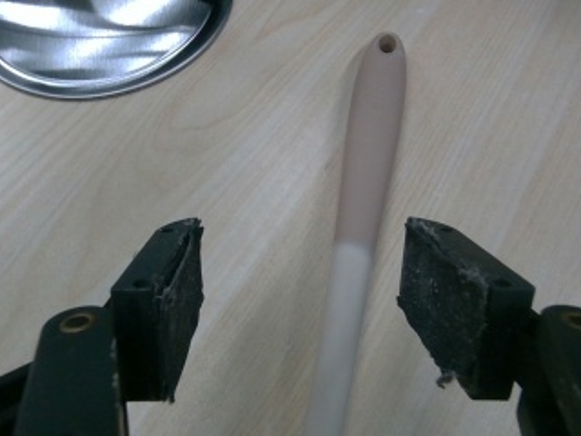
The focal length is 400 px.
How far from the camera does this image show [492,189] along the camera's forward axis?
17.9 centimetres

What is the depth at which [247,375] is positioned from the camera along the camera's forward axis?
144mm

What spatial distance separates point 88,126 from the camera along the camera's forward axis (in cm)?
18.2

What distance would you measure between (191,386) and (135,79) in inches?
5.73

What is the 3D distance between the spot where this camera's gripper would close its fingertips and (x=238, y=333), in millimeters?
57

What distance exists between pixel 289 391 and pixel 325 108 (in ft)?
0.419

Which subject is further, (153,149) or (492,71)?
(492,71)

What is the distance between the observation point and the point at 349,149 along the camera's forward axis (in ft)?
0.589

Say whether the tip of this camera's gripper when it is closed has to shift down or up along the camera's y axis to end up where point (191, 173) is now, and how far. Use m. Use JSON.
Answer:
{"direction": "up", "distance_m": 0.028}

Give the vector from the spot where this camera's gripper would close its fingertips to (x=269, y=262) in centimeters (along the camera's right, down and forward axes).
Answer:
(-1.3, 1.1, 4.8)

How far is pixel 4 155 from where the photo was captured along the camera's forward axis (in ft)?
0.572

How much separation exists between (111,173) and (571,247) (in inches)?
7.91

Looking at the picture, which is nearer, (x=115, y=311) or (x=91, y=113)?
(x=115, y=311)

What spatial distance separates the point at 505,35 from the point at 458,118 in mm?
65

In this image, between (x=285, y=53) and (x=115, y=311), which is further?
(x=285, y=53)

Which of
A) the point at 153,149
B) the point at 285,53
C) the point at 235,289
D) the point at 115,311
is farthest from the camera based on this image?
the point at 285,53

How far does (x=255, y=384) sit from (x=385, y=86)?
0.146 metres

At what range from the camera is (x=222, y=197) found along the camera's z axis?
0.172m

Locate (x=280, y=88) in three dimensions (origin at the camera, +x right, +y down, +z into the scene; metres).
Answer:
(-0.005, -0.065, 0.196)

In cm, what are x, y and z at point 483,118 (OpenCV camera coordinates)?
(9.3, -4.8, 19.4)

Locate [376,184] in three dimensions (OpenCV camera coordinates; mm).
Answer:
(38, -15, 176)

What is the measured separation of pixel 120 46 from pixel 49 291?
12.7 centimetres

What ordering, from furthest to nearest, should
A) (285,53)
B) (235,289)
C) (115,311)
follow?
(285,53)
(235,289)
(115,311)

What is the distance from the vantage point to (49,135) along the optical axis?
0.180 metres

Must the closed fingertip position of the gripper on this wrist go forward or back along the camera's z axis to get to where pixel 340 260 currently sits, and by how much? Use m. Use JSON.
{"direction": "forward", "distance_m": 0.048}

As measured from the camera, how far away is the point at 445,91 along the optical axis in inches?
7.87

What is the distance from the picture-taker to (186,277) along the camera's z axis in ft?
0.266
